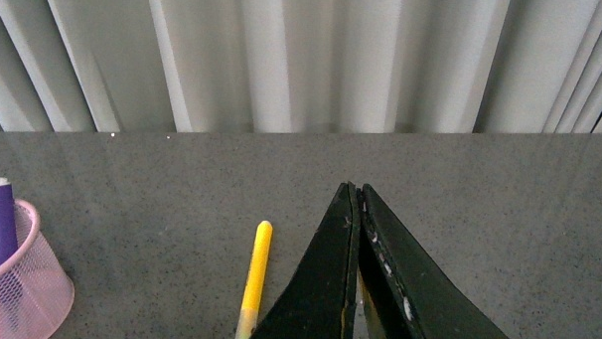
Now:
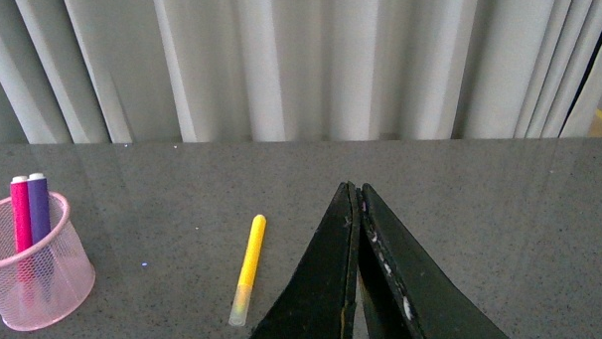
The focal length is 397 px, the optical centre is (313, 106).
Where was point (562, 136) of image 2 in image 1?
[595, 132]
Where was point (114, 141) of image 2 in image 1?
[100, 130]
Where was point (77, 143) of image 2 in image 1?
[58, 131]
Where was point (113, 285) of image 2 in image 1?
[95, 306]
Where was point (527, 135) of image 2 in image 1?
[558, 130]
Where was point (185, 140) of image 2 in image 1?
[179, 130]
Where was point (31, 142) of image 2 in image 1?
[5, 130]
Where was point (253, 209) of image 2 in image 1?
[257, 213]
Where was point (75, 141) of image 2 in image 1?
[56, 129]
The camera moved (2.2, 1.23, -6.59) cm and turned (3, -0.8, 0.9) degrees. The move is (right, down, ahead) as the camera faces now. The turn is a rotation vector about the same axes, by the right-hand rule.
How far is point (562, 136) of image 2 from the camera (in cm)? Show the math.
Same point in image 1: (595, 132)
Lens distortion: small
Corrected for the turn = (595, 132) rotated by (-3, 0.8, -0.9) degrees = (605, 149)
Parallax in x = 605 − 562 = 43 px
Pixels from centre = 605 − 313 = 292 px
Depth = (focal length × move right − pixels from centre × move ahead) ÷ parallax = (397 × 2.2 − 292 × (-6.59)) ÷ 43 = (873.4 − (-1924.28)) ÷ 43 = 2797.68 ÷ 43 = 65.1 cm
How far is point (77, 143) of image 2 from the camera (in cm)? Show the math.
Same point in image 1: (58, 131)
Lens distortion: small
Corrected for the turn = (58, 131) rotated by (-3, 0.8, -0.9) degrees = (65, 156)
Parallax in y = 156 − 143 = 13 px
Pixels from centre = 156 − 106 = 50 px
Depth = (focal length × move down − pixels from centre × move ahead) ÷ parallax = (397 × 1.23 − 50 × (-6.59)) ÷ 13 = (488.31 − (-329.5)) ÷ 13 = 817.81 ÷ 13 = 62.9 cm
